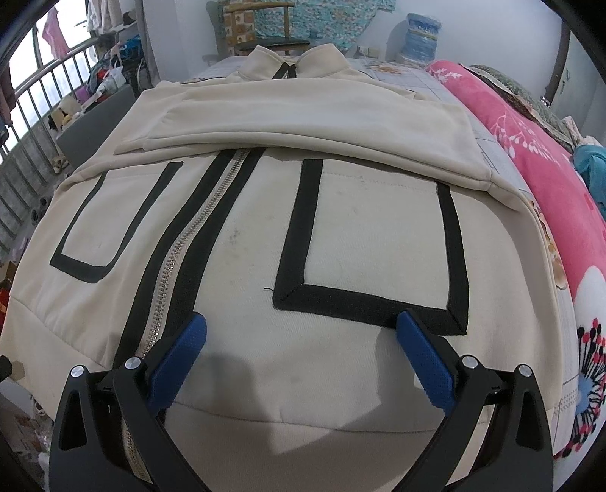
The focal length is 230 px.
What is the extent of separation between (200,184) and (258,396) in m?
0.148

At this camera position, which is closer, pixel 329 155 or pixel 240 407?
pixel 240 407

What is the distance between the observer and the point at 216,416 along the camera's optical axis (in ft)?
0.279

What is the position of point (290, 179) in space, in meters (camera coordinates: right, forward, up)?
(-0.007, 0.162, 0.050)

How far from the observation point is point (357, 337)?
0.108 m

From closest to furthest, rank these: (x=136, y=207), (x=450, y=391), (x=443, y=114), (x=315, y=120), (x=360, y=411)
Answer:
(x=450, y=391) < (x=360, y=411) < (x=136, y=207) < (x=315, y=120) < (x=443, y=114)

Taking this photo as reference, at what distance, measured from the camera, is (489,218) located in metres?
0.144

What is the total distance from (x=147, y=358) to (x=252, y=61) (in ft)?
1.314

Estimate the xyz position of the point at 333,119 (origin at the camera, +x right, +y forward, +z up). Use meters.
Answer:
(0.030, 0.186, 0.119)

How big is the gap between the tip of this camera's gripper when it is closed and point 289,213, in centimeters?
6.2

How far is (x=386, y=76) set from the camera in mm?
356

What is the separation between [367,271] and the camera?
0.407ft

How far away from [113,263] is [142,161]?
12.0cm

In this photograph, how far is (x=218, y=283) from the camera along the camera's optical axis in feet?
0.389

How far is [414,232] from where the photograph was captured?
0.138 metres

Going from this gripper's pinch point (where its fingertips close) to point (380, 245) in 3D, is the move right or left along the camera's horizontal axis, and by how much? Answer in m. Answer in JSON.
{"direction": "right", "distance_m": 0.046}

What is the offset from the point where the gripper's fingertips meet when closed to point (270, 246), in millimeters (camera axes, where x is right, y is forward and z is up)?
(-18, 2, 38)

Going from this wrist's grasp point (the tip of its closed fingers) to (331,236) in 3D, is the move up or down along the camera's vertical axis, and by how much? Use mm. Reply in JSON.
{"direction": "up", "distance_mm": 45}

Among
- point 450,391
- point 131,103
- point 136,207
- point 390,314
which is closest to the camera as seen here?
point 450,391

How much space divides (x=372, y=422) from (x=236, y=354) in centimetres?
7.4

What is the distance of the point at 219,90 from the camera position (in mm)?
238

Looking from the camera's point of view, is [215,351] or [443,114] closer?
[215,351]

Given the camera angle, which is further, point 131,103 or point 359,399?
point 131,103

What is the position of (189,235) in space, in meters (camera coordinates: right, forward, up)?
(-0.068, 0.132, 0.009)

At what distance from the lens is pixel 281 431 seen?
8.3 centimetres

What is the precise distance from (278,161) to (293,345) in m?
0.134

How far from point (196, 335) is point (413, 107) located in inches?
12.09
